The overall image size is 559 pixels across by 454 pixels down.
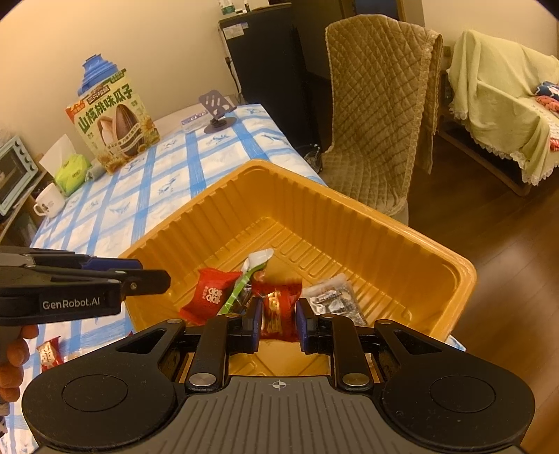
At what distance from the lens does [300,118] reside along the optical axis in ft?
3.472

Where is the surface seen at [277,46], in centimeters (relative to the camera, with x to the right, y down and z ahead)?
(-0.4, -77.3, 82.3)

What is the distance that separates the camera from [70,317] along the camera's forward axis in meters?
0.091

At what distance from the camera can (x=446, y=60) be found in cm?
119.1

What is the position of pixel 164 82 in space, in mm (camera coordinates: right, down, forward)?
(-572, -792, 1037)

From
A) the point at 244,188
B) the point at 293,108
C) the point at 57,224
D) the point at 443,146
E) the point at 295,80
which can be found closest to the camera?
the point at 244,188

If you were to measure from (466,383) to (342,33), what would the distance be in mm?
898

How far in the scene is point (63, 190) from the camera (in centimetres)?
61.4

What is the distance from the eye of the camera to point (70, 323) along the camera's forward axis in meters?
0.285

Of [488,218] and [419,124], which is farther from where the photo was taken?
[488,218]

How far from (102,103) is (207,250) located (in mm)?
551

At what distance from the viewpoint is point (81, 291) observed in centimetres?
9.7

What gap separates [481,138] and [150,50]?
1934mm

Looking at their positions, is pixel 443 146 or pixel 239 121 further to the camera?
pixel 443 146

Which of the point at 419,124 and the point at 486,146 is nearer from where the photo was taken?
the point at 419,124

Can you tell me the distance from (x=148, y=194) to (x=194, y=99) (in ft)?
3.140

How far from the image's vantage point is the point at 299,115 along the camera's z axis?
1.049m

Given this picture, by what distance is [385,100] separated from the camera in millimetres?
612

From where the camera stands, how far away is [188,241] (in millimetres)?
282

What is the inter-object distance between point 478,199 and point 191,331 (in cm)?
161.8

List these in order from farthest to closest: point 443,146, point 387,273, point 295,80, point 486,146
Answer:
point 443,146
point 486,146
point 295,80
point 387,273

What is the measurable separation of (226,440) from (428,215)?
1401 mm

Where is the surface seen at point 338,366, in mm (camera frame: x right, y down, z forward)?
(16, 33, 63)
